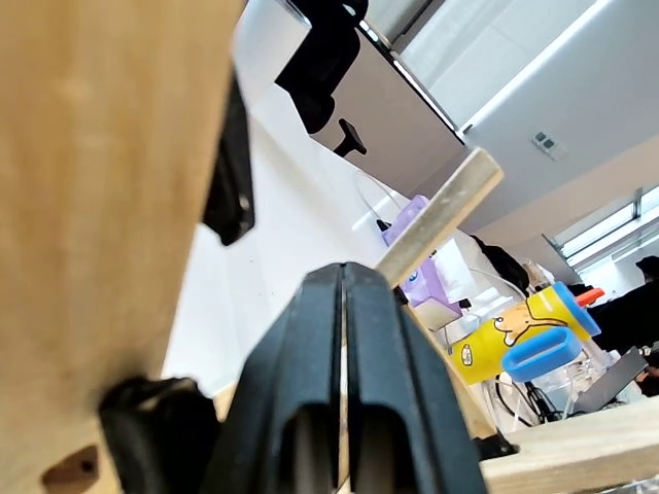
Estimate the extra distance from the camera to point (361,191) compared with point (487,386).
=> 0.128 metres.
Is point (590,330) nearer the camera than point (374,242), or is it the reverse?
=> Point (590,330).
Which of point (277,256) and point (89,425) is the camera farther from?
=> Point (277,256).
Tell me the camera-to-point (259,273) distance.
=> 0.297 metres.
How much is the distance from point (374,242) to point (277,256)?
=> 0.233 metres.
